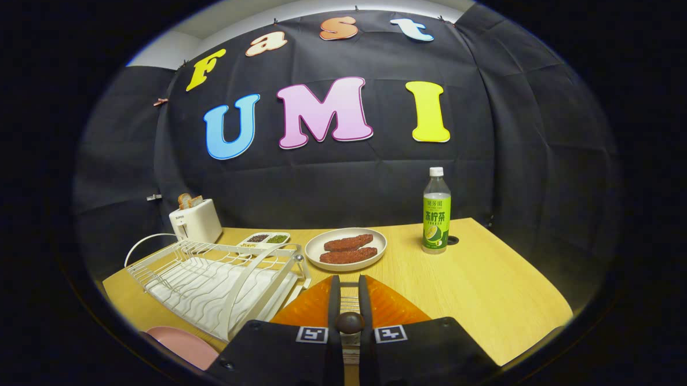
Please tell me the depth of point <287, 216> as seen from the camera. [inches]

28.3 inches.

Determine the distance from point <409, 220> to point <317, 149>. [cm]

45.6 centimetres.

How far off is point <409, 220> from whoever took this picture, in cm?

67.8 centimetres.

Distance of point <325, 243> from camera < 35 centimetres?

Nope.

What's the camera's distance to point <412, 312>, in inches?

3.0 inches.

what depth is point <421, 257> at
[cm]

36.9 centimetres.

